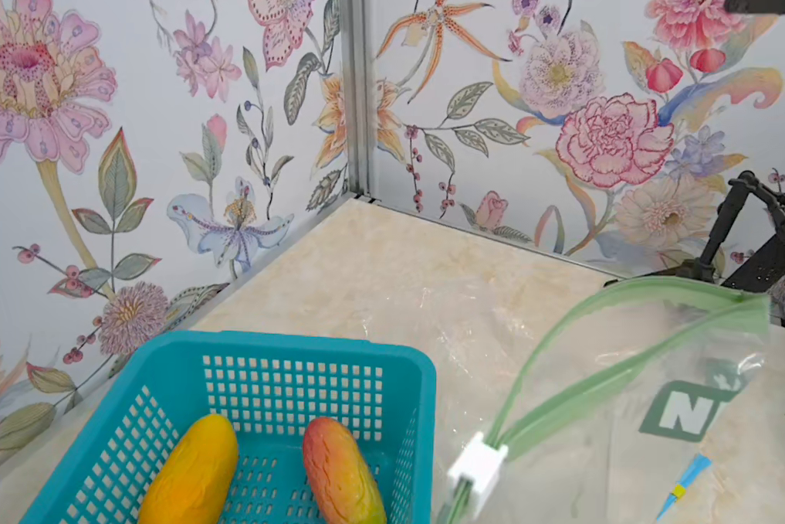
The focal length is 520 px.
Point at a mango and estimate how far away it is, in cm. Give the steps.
Pixel: (346, 492)
Endpoints: (316, 499), (372, 475)
Size in the image = √((372 − 316)² + (499 − 475)²) = 61 px
Actual size ≈ 4.8 cm
Depth = focal length × actual size ÷ size in the image = 520 × 4.8 ÷ 61 = 40.9 cm
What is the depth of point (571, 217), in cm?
84.1
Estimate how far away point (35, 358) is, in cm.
50.1
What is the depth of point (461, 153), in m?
0.866
